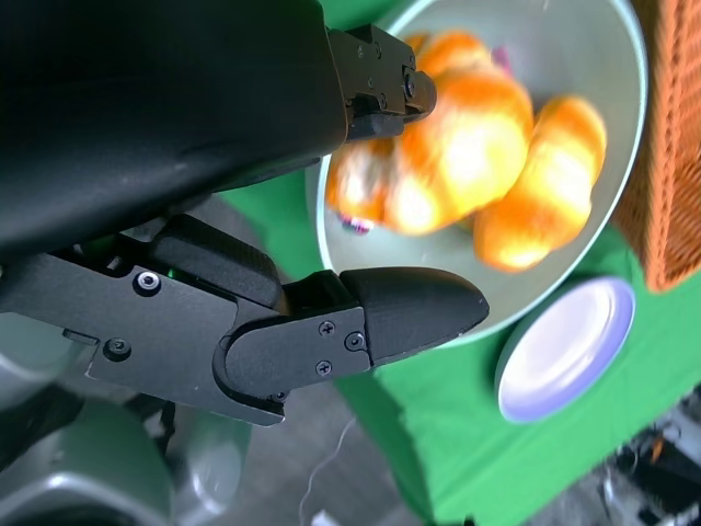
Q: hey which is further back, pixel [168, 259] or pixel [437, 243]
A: pixel [437, 243]
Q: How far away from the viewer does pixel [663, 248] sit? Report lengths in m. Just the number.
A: 0.331
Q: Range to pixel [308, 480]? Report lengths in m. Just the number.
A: 1.552
